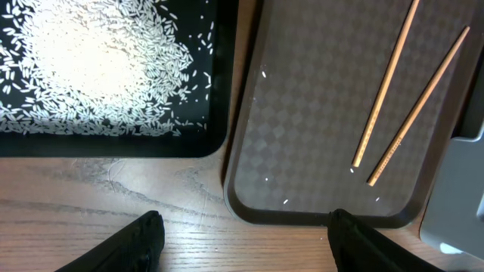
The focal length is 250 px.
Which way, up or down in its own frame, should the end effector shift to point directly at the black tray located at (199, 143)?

down

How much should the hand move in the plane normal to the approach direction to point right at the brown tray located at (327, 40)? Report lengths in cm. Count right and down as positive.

8.7, -5.0

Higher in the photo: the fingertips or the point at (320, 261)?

the fingertips

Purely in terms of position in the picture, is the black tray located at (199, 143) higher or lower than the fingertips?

higher

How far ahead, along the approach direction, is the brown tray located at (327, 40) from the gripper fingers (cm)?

20.4

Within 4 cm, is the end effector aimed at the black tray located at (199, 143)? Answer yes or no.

no

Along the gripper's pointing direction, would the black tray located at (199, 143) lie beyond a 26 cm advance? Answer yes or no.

no

